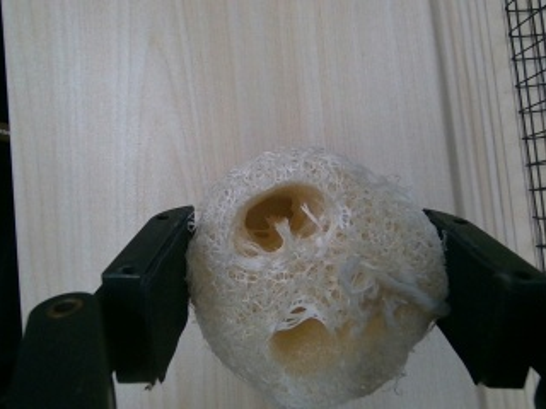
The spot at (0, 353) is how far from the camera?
Approx. 9.8 in.
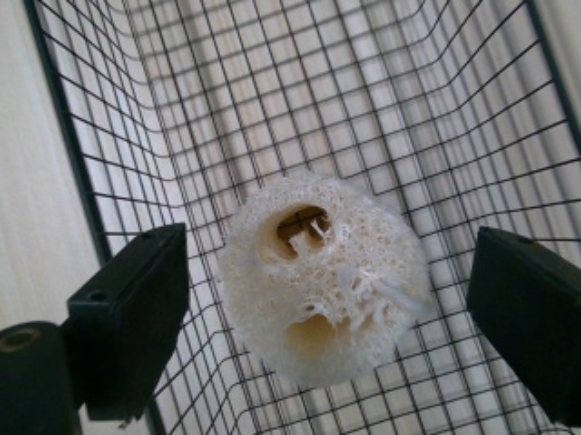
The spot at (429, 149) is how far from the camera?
Approx. 7.5 in.
